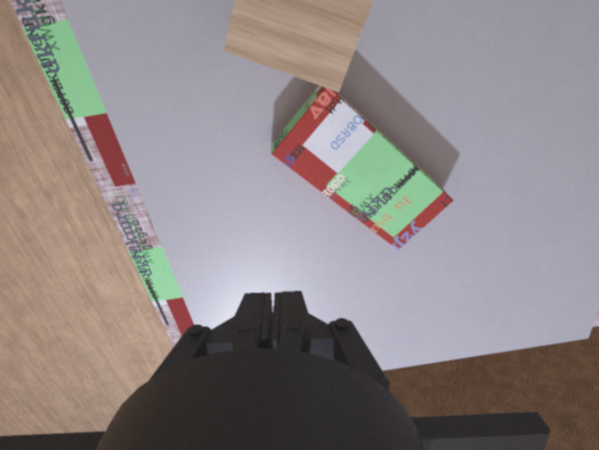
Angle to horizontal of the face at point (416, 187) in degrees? 0
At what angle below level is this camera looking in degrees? 60
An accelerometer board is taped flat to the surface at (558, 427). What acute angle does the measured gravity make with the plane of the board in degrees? 0
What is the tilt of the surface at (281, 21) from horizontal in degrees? 0
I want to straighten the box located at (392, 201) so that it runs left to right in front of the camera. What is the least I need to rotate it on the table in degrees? 40
